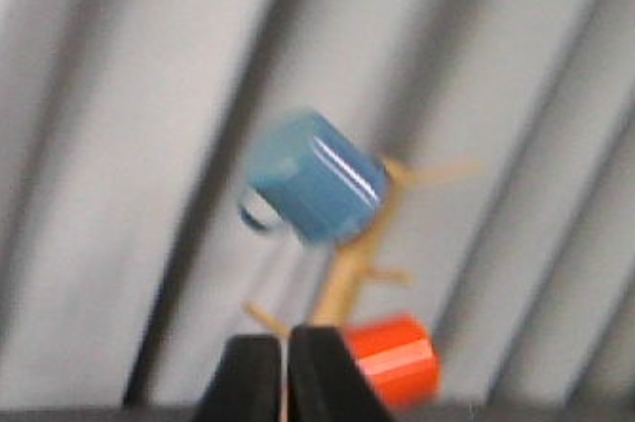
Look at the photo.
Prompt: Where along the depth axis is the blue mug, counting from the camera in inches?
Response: 23.5

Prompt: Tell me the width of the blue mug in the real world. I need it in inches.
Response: 2.9

